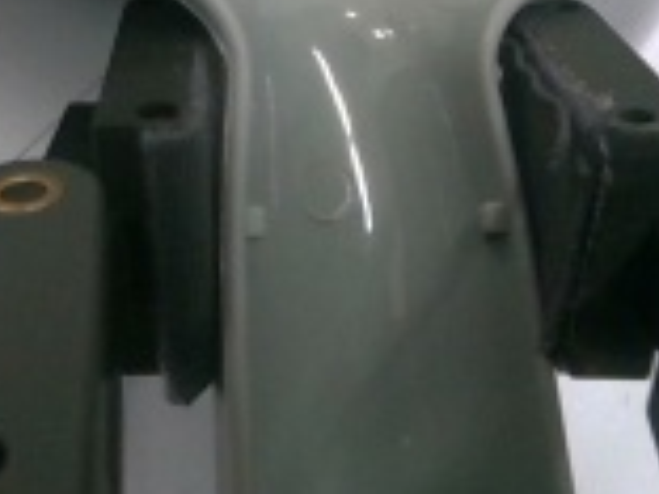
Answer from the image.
sensor-to-spot at (403, 35) distance: 97 mm
real distance the spot at (255, 470) to the spot at (369, 57): 43 mm
the spot at (411, 470) ↔ the spot at (403, 35) distance: 44 mm
the spot at (255, 470) camera depth: 81 mm
